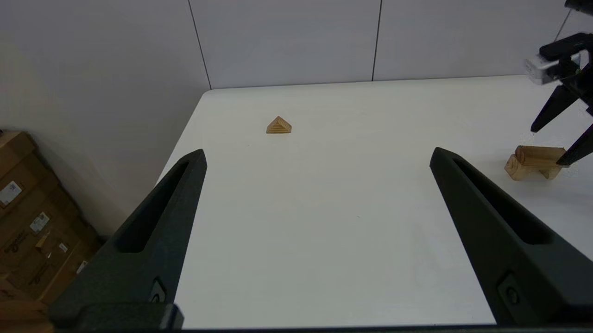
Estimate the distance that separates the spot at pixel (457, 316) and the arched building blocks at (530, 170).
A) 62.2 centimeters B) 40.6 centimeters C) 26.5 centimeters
C) 26.5 centimeters
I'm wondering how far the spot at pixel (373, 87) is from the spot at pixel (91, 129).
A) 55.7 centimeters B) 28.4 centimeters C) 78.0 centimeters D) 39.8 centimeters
C) 78.0 centimeters
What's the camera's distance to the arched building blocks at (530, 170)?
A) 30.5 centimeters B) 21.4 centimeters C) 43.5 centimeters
C) 43.5 centimeters
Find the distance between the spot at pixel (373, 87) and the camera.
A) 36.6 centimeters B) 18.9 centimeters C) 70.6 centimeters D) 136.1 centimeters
C) 70.6 centimeters
